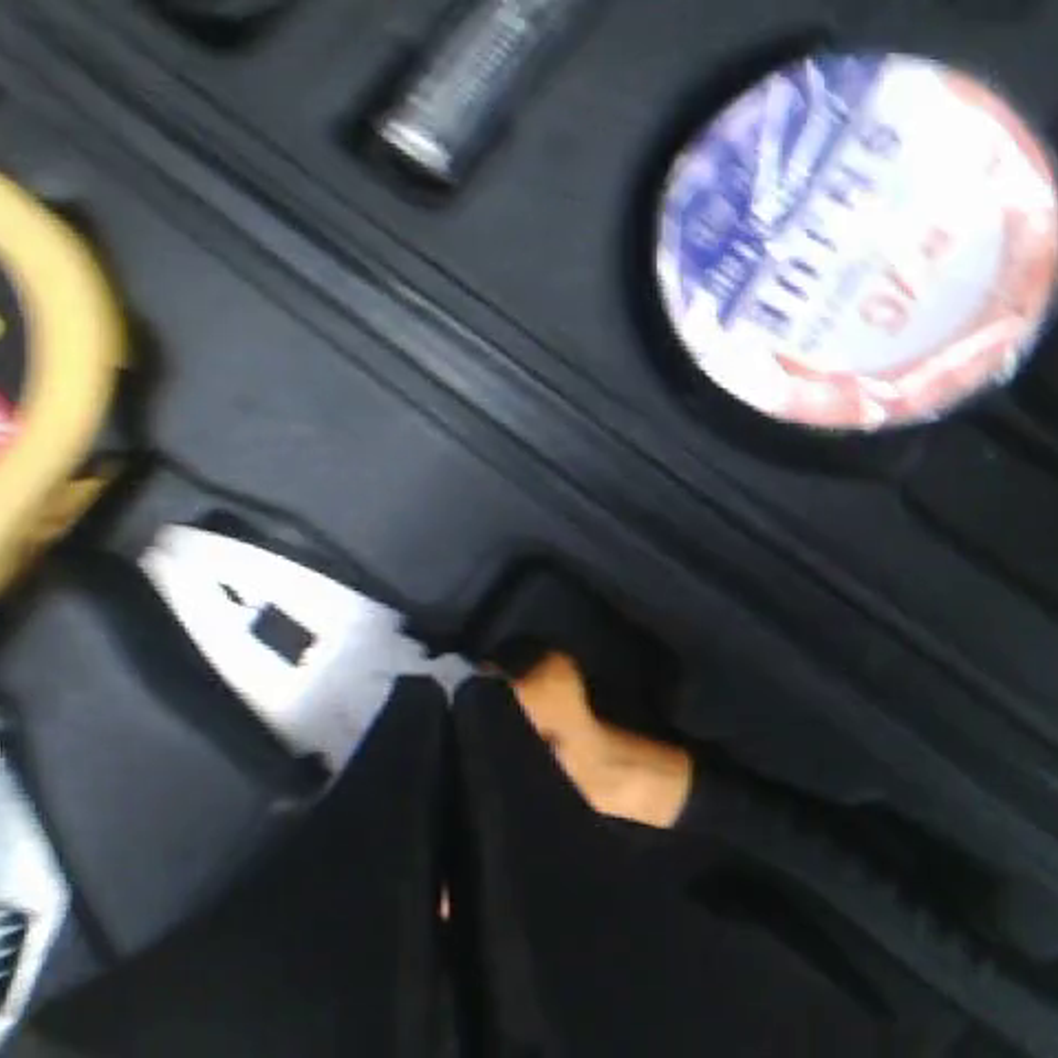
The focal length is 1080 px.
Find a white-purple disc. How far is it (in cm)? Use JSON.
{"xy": [860, 232], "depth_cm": 14.5}
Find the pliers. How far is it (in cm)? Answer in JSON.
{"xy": [378, 664], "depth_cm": 15.9}
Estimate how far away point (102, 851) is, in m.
0.155
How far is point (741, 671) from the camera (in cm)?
14.7
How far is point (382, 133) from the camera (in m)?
0.161
